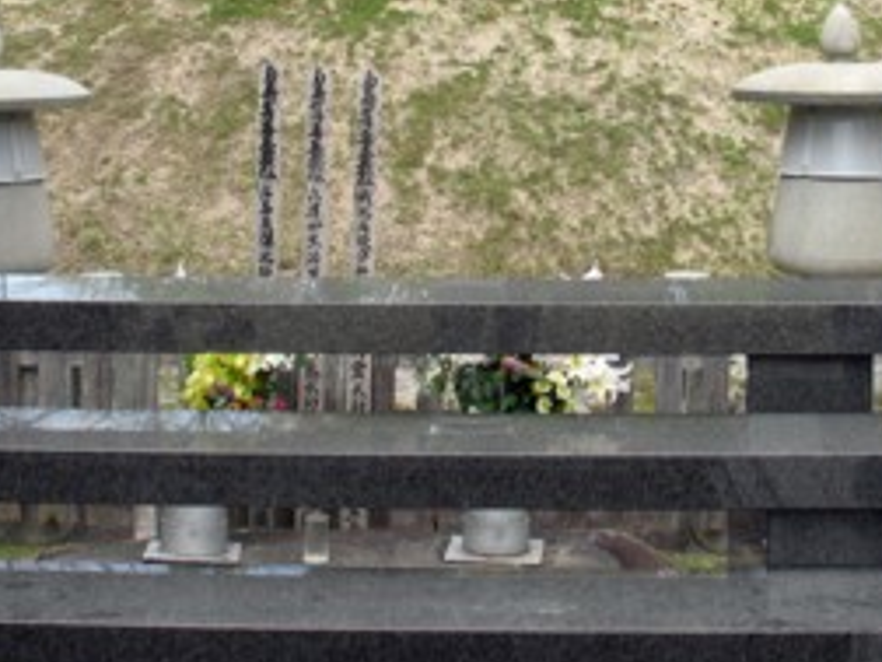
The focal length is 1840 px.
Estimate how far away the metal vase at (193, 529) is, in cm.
679.3
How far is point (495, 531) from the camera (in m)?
6.943
